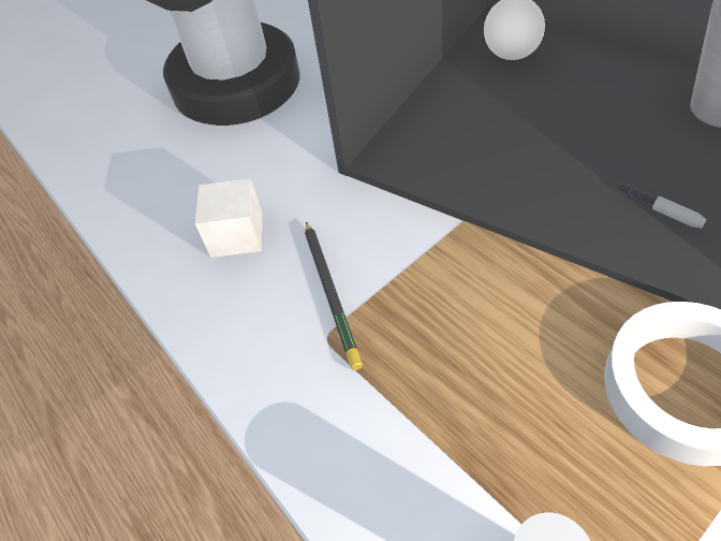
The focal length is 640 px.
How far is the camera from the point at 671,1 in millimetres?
568

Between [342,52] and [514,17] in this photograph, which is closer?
[342,52]

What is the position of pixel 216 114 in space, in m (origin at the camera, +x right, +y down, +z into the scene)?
(-0.134, -0.145, 0.600)

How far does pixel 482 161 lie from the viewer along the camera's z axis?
53.9 centimetres

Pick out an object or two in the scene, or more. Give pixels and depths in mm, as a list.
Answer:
- plug [666, 207]: 477 mm
- pencil [333, 300]: 468 mm
- ball [514, 28]: 576 mm

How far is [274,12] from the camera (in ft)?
2.39

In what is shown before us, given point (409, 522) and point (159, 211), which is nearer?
point (409, 522)

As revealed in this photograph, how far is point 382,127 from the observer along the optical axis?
1.898 feet

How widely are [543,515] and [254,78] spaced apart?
455mm

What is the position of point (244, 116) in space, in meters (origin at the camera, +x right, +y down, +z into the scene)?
(-0.109, -0.144, 0.603)

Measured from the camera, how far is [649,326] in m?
0.41

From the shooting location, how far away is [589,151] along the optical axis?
53.4 cm

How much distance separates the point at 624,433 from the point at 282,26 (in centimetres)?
54.7

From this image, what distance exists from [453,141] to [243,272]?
0.704 ft

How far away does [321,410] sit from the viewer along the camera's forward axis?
16.75 inches

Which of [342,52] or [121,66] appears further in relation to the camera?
[121,66]

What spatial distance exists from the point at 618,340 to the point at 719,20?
26.5 cm

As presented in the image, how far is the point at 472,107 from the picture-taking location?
1.911ft
